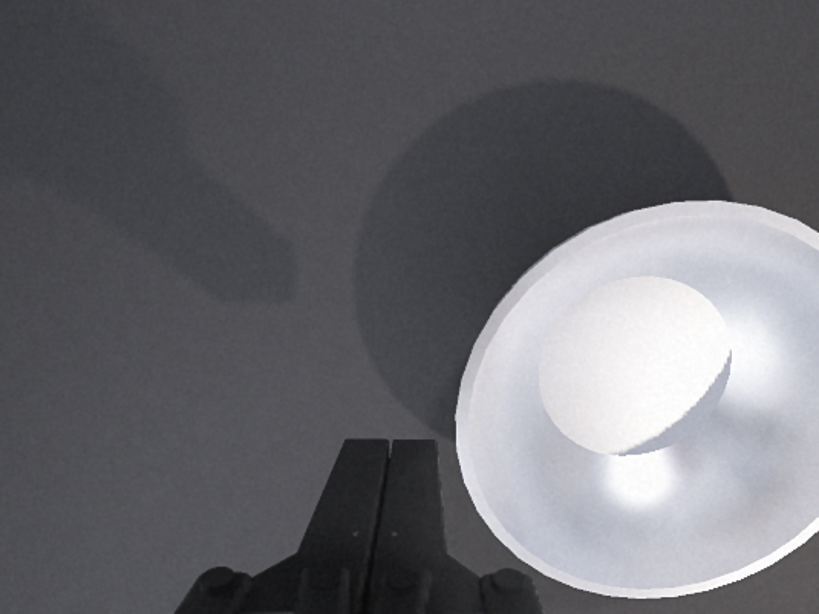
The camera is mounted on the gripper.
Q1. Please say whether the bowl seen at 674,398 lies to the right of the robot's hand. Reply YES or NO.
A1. YES

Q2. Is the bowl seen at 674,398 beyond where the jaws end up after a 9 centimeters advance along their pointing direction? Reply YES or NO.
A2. NO

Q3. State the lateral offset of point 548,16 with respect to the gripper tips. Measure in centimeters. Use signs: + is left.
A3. -3.7

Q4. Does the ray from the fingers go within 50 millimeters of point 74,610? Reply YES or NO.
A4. NO

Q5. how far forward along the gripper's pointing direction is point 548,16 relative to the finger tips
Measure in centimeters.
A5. 4.6

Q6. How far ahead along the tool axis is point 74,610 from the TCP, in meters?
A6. 0.051

